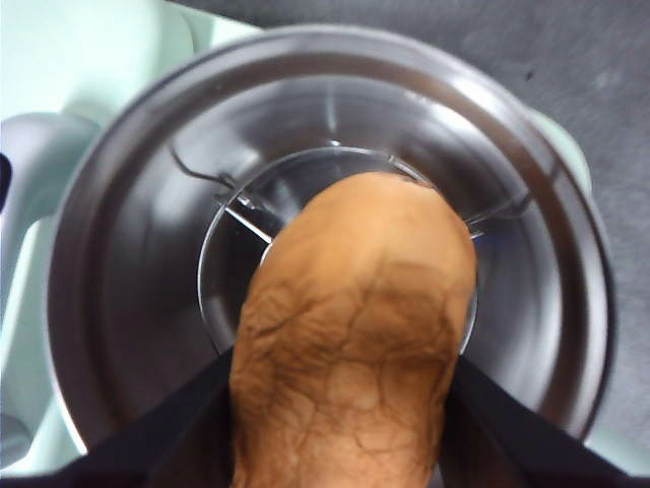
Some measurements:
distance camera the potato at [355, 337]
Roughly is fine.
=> Roughly 8 cm.
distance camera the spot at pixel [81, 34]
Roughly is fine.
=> Roughly 18 cm.
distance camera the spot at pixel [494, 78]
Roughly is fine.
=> Roughly 25 cm.
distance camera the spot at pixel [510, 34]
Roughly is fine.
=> Roughly 24 cm.
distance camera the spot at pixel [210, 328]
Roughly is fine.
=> Roughly 17 cm.
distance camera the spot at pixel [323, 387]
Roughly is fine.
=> Roughly 8 cm.
